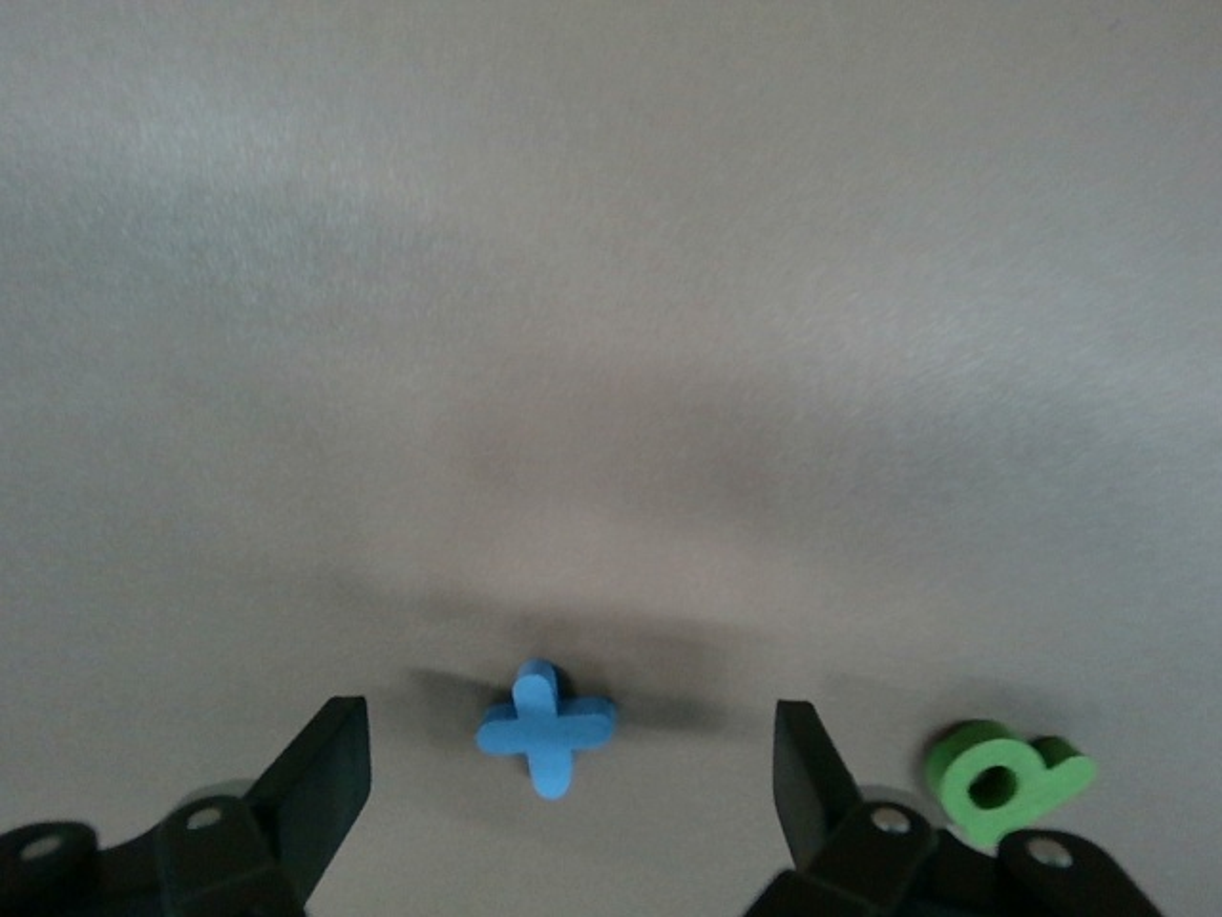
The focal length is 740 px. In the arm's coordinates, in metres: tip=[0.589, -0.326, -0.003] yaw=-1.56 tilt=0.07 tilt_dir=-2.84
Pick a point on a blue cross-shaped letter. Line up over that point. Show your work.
Blue cross-shaped letter: pixel (541, 726)
Going straight down, the gripper lands at: (570, 746)
Gap right in the image ≈ -0.006 m
Gap up in the image ≈ 0.007 m
Image right, in the arm's axes = (cos(yaw), sin(yaw)) = (cos(-1.56), sin(-1.56)) = (0.011, -1.000)
Image up, in the arm's axes = (-sin(yaw), cos(yaw)) = (1.000, 0.011)
Move = gap right × image right + gap up × image up = -0.006 × (0.011, -1.000) + 0.007 × (1.000, 0.011) = (0.007, 0.006) m
Target = tip + move = (0.589, -0.326) + (0.007, 0.006) = (0.596, -0.320) m
Distance to move = √(0.007² + 0.006²) = 0.009 m
Lined up to begin with (within 0.02 m)? 0.009 < 0.02, so yes
